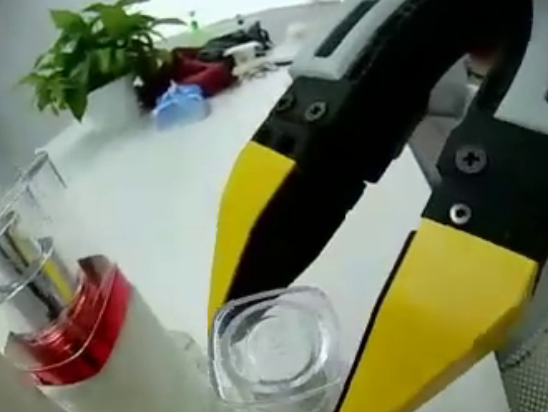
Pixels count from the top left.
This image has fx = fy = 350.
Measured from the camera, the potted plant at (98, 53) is 0.64 metres away.
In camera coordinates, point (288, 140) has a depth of 0.08 metres.
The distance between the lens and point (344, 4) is 0.09 metres.
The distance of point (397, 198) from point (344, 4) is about 0.24 metres.
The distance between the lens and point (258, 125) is 0.55 metres.
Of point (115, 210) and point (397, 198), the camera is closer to point (397, 198).
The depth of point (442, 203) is 0.05 metres.
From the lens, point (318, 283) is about 0.24 metres away.
